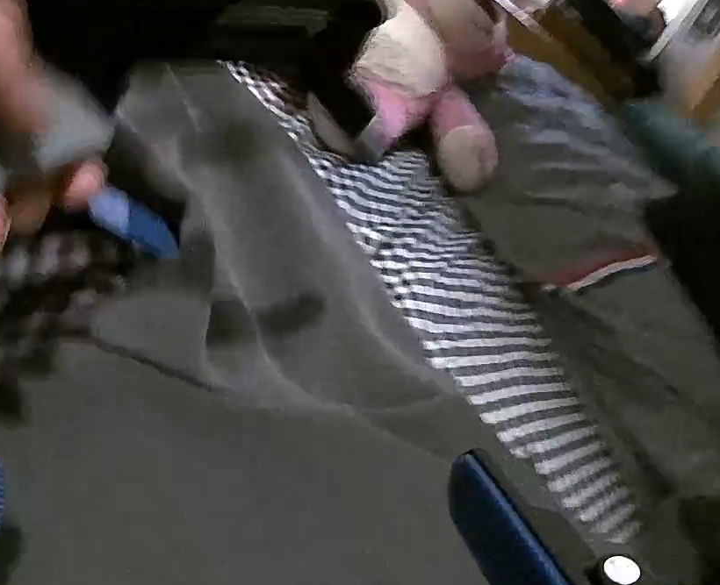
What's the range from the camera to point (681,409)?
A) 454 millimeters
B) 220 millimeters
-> A
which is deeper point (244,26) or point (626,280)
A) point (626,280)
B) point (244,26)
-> A
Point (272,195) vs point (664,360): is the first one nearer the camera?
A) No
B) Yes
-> B
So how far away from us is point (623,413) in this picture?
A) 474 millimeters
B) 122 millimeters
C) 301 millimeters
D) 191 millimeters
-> A
